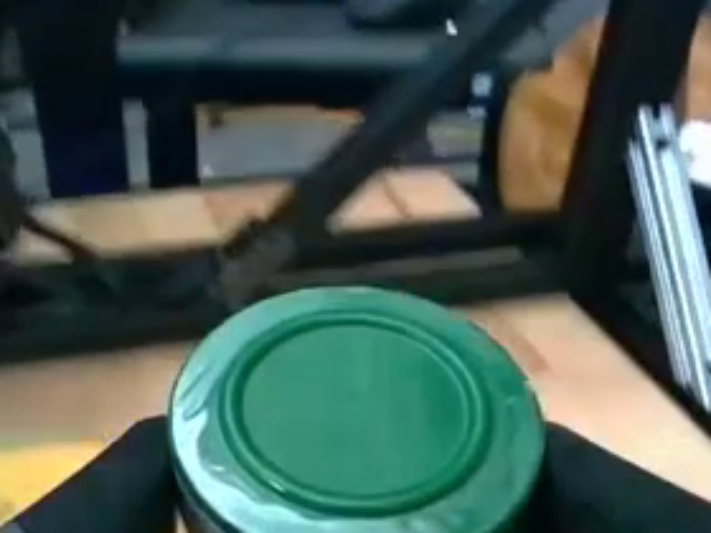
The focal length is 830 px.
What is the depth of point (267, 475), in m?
0.086
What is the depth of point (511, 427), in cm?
9.0
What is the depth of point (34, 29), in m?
0.680
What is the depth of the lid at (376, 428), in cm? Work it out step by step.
Real size ≈ 4.1 cm
Edges: (171, 428), (542, 428)
Size in pixels = 542 - 171 = 371 px
Depth = focal length · real size / size in pixels = 830 · 4.1 / 371 = 9.2 cm
